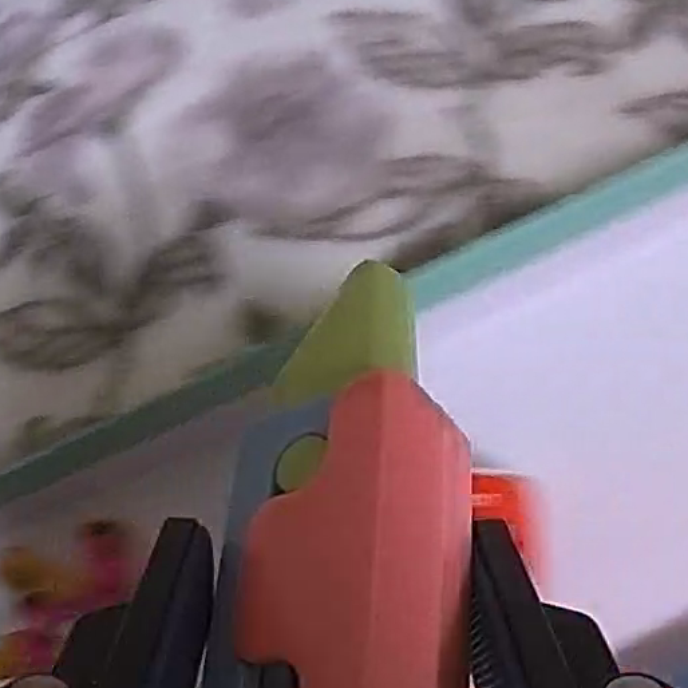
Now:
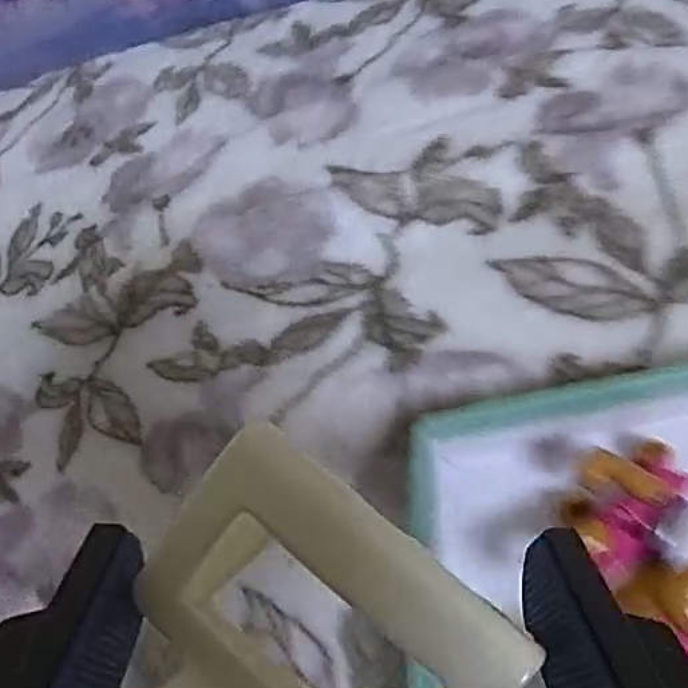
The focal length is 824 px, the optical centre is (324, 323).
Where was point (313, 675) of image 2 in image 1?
out of view
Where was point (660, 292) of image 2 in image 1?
[124, 317]
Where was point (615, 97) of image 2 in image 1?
[95, 84]
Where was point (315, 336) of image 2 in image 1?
out of view
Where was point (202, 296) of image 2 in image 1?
out of view
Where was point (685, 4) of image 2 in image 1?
out of view
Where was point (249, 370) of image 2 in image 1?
out of view
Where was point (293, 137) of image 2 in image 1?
out of view
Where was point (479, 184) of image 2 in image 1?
out of view
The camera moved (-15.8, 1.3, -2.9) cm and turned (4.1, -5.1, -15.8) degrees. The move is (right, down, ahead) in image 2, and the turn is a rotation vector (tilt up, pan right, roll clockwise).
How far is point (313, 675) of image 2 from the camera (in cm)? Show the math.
In image 1: out of view, so can't triangulate
Depth ≈ 24.8 cm
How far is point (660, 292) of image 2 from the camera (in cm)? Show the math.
In image 1: (124, 317)
Lens distortion: too large to triangulate
Depth ≈ 27.6 cm
